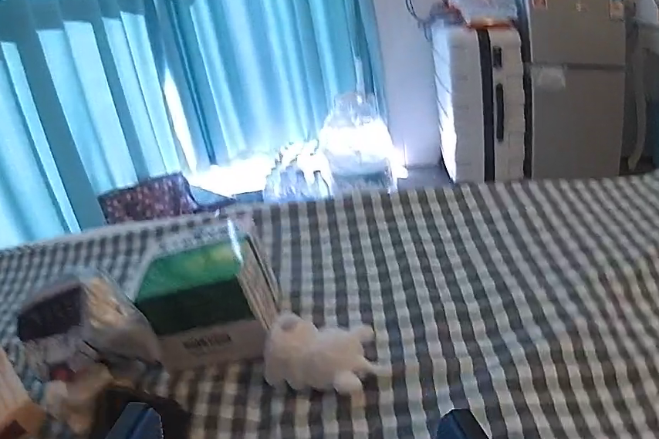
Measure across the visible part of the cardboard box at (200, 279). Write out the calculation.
True span ≈ 10.0 cm
Endpoints: (183, 231), (229, 360)
Span in pixels = sqrt((229 - 183)^2 + (360 - 231)^2) = 137 px
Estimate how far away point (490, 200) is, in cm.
42.0
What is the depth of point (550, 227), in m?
0.378
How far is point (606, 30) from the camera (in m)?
1.156
